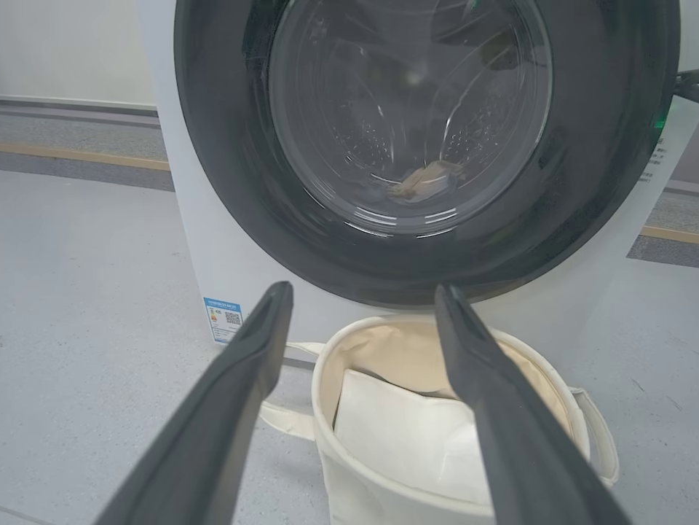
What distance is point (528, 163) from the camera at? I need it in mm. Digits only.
351
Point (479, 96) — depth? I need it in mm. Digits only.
355
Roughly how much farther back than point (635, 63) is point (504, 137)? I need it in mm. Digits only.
99
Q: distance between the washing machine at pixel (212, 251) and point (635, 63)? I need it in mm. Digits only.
535
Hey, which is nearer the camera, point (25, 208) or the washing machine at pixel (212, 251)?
washing machine at pixel (212, 251)
